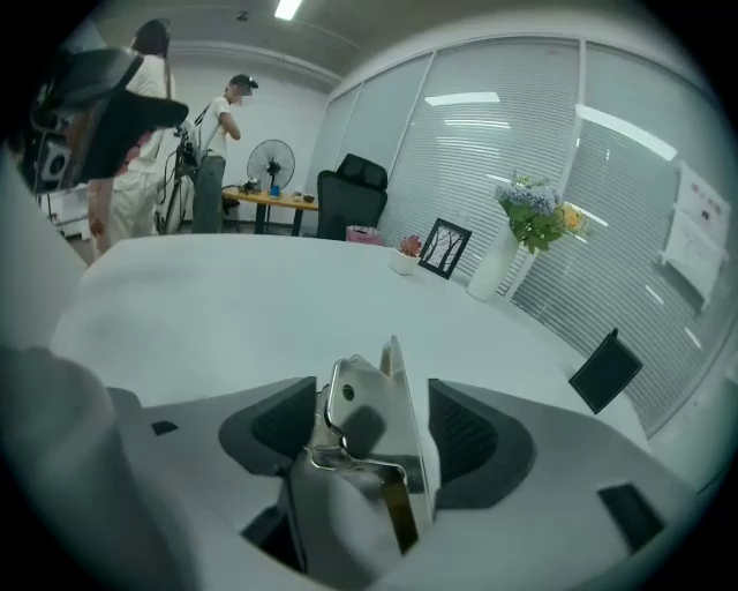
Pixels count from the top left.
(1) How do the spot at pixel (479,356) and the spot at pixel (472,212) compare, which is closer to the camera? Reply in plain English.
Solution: Weighing the spot at pixel (479,356) against the spot at pixel (472,212) for camera distance, the nearer is the spot at pixel (479,356).
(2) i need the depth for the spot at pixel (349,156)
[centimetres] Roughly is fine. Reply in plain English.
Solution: From the viewpoint of this photo, the spot at pixel (349,156) is 88 cm away.
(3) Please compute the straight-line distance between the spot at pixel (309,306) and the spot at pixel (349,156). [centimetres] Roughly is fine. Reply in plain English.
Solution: The distance of the spot at pixel (309,306) from the spot at pixel (349,156) is about 109 cm.
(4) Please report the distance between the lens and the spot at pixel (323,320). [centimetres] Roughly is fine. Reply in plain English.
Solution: The spot at pixel (323,320) lies at roughly 18 cm from the camera.
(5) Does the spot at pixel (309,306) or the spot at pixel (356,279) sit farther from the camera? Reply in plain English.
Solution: In this photo, of the spot at pixel (309,306) and the spot at pixel (356,279), the more distant one is the spot at pixel (356,279).
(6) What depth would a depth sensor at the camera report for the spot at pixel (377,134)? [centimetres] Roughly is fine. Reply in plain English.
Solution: The spot at pixel (377,134) lies at roughly 121 cm from the camera.
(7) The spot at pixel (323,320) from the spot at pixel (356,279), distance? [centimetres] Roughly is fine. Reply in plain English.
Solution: The real-world distance between the spot at pixel (323,320) and the spot at pixel (356,279) is approximately 12 cm.
